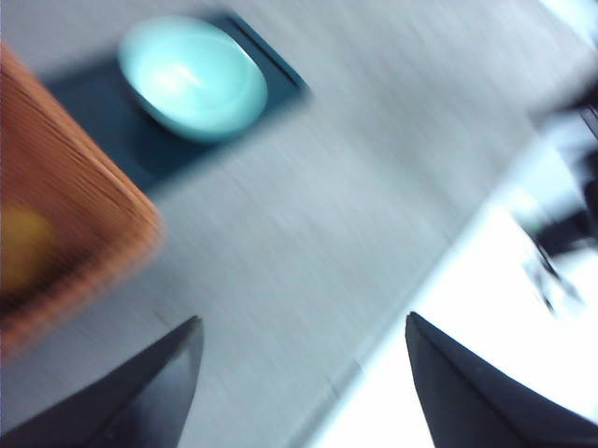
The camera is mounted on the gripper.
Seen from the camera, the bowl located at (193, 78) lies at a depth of 0.46 metres.
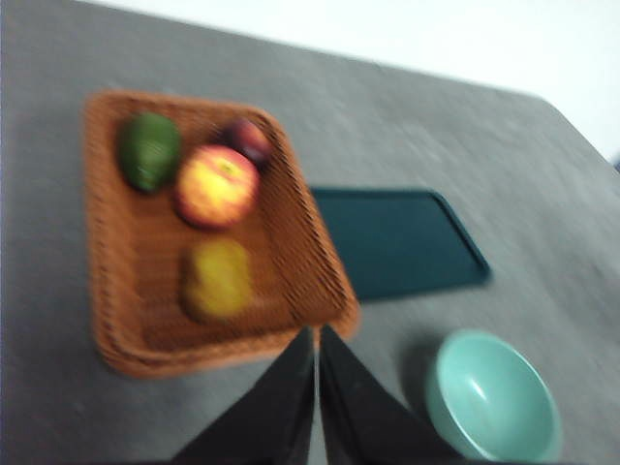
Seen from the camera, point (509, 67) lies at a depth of 0.99 metres.
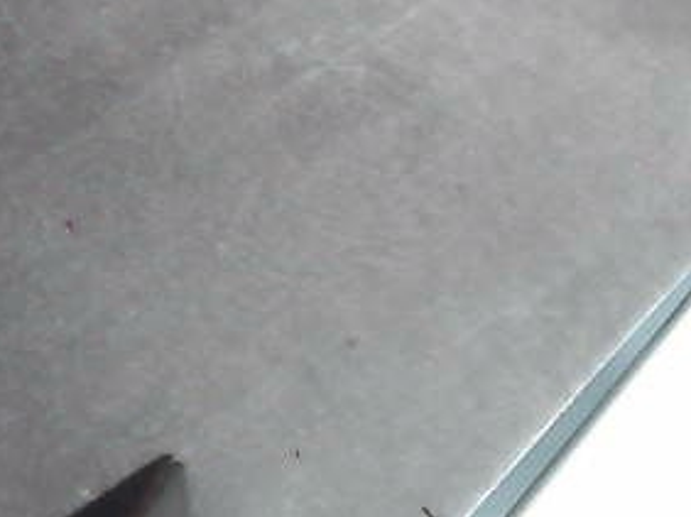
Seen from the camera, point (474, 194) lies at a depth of 0.40 metres.
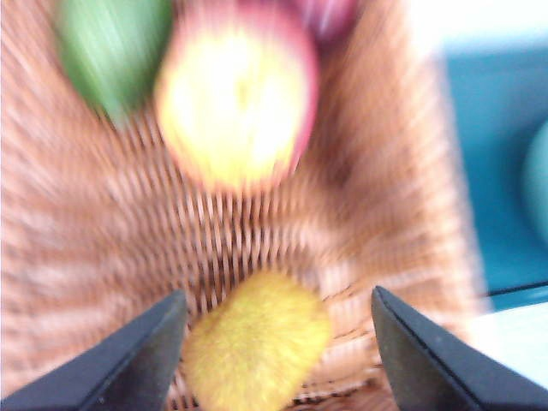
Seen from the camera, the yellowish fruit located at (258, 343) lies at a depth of 0.16 metres.
